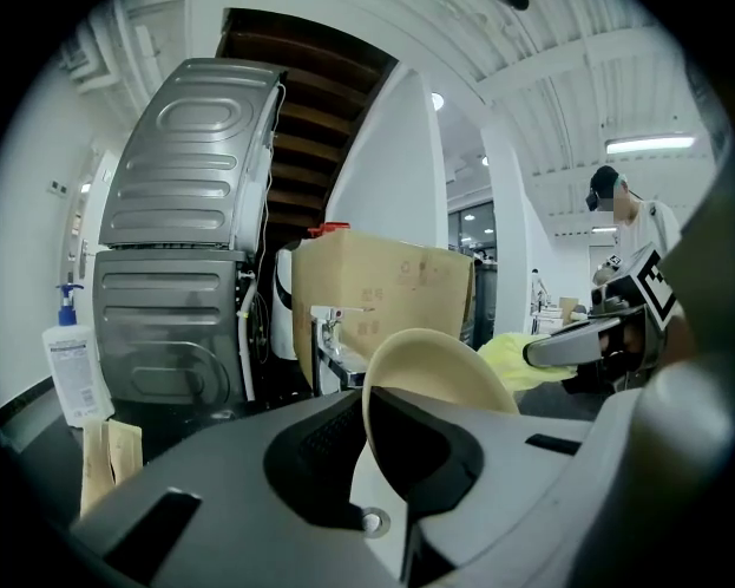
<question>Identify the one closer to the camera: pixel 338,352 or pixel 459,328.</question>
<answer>Pixel 338,352.</answer>
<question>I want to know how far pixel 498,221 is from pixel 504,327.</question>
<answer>roughly 87.2 centimetres</answer>
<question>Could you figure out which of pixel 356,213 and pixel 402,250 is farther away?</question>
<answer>Pixel 356,213 is more distant.</answer>
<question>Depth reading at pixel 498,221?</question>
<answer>I'd estimate 120.9 centimetres.</answer>
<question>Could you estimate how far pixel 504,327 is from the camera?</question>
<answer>Looks like 121.0 centimetres.</answer>
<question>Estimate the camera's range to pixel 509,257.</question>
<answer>About 116.3 centimetres.</answer>
